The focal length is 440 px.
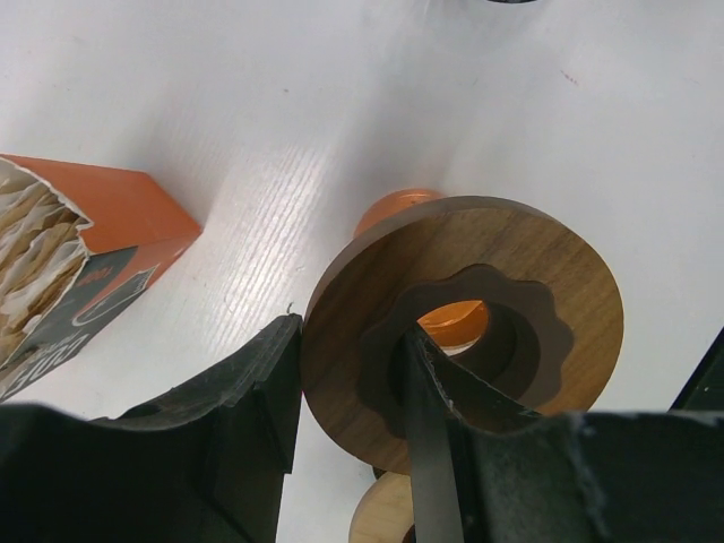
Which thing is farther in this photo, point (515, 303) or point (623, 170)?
point (623, 170)

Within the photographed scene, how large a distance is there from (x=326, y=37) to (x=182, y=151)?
0.12 m

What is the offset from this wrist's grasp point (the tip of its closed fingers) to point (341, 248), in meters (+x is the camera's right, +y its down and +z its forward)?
(-0.014, -0.036, 0.164)

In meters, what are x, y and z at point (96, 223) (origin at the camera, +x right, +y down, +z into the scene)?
(-0.116, -0.023, 0.189)

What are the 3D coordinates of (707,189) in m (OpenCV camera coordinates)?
(0.254, -0.064, 0.325)

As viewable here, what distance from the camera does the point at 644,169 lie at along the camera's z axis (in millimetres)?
318

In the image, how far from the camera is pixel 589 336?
0.13 metres

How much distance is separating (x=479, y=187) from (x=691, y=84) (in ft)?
0.55

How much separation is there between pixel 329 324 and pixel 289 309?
200mm

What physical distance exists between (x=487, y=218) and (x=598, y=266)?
1.45 inches

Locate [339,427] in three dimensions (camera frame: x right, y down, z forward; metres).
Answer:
(-0.008, 0.048, 0.140)

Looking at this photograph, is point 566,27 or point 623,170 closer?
point 566,27

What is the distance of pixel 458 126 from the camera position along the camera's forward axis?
0.30m

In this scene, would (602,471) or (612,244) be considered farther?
(612,244)

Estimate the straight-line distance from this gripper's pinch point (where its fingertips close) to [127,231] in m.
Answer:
0.13

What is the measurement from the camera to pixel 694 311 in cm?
34.5

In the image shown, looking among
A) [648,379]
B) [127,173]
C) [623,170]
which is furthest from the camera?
[648,379]

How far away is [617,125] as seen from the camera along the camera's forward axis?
1.018 ft

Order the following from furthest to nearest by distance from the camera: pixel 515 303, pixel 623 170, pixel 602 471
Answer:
pixel 623 170 > pixel 515 303 > pixel 602 471

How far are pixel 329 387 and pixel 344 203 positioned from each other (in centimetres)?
19.4

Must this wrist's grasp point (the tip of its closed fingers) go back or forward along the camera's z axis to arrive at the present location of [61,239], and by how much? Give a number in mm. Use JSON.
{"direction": "forward", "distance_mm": 33}

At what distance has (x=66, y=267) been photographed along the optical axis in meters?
0.18

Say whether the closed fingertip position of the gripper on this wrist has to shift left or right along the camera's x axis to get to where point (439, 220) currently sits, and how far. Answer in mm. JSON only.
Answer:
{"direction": "right", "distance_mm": 23}

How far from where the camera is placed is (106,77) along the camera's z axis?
281 mm

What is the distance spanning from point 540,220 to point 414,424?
2.46 inches

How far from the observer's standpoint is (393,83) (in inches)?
11.58

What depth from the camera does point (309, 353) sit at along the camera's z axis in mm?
129
